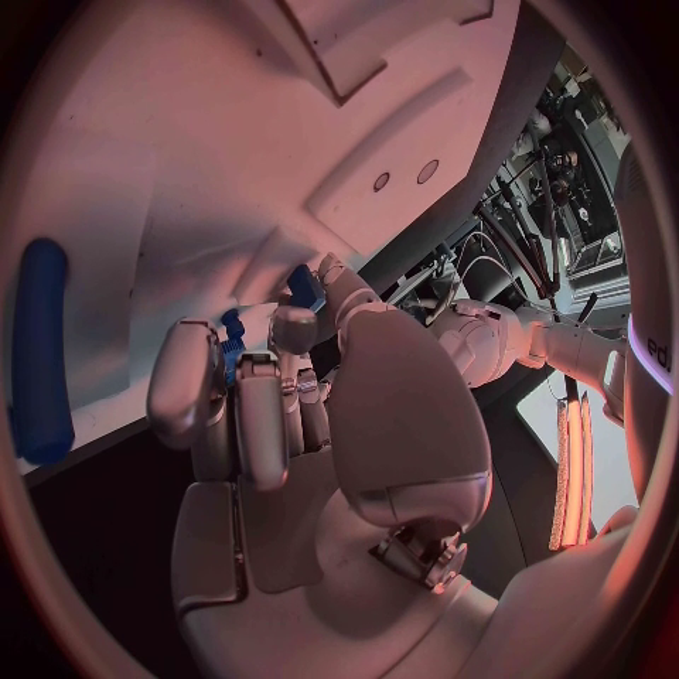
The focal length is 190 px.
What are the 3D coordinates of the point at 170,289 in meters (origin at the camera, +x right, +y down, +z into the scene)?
(-0.080, -0.019, 0.071)

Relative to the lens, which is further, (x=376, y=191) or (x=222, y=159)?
(x=376, y=191)

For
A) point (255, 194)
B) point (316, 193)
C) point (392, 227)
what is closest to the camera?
point (255, 194)

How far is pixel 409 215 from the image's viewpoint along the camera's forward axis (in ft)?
0.58

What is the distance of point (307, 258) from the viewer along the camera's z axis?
0.13 m

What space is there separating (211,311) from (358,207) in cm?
11.0

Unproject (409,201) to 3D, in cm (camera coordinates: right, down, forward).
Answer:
(6.7, -9.8, 14.6)

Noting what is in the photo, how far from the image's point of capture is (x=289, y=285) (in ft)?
0.43

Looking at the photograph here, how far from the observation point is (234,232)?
0.08m

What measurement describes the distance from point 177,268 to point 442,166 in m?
0.19

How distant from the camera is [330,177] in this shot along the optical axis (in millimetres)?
83

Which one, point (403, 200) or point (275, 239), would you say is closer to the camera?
point (275, 239)

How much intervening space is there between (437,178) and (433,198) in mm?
38

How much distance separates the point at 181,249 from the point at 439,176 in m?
0.20

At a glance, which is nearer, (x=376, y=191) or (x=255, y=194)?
(x=255, y=194)

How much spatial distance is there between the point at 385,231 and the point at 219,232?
15.2 centimetres

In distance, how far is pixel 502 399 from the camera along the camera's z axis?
182.7cm

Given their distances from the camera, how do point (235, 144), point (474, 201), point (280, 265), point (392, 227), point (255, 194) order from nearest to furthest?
point (235, 144) < point (255, 194) < point (280, 265) < point (392, 227) < point (474, 201)

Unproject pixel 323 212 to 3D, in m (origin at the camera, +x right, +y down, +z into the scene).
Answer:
(-0.006, -0.056, 0.096)

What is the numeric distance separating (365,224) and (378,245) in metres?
0.06

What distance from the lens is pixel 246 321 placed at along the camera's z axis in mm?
158

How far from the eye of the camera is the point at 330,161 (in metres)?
0.08

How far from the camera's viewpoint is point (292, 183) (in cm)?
7.5
